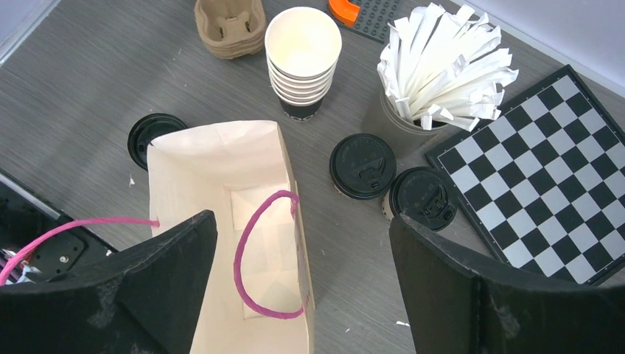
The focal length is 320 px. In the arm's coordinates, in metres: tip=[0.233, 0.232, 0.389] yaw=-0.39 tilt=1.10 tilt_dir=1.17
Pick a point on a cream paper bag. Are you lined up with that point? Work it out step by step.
Cream paper bag: pixel (220, 165)
Going straight down, the gripper lands at: (301, 244)
Error right in the image ≈ -0.091 m
Error up in the image ≈ 0.080 m
Image right, in the arm's axes = (cos(yaw), sin(yaw)) = (cos(-0.39), sin(-0.39)) = (0.925, -0.380)
Image up, in the arm's axes = (-sin(yaw), cos(yaw)) = (0.380, 0.925)
Move = error right × image right + error up × image up = -0.091 × (0.925, -0.380) + 0.080 × (0.380, 0.925) = (-0.054, 0.109) m
Goal = tip + move = (0.233, 0.232) + (-0.054, 0.109) = (0.179, 0.341) m
Length of the move = √((-0.054)² + 0.109²) = 0.122 m
Lined up (within 0.02 m)? 0.122 ≥ 0.02, so no
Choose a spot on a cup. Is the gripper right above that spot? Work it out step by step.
Cup: pixel (363, 164)
Going straight down, the gripper lands at: (301, 244)
Error right in the image ≈ 0.082 m
Error up in the image ≈ 0.101 m
Image right, in the arm's axes = (cos(yaw), sin(yaw)) = (cos(-0.39), sin(-0.39)) = (0.925, -0.380)
Image up, in the arm's axes = (-sin(yaw), cos(yaw)) = (0.380, 0.925)
Move = error right × image right + error up × image up = 0.082 × (0.925, -0.380) + 0.101 × (0.380, 0.925) = (0.114, 0.062) m
Goal = tip + move = (0.233, 0.232) + (0.114, 0.062) = (0.347, 0.294) m
Length of the move = √(0.114² + 0.062²) = 0.130 m
Lined up (within 0.02 m)? 0.130 ≥ 0.02, so no
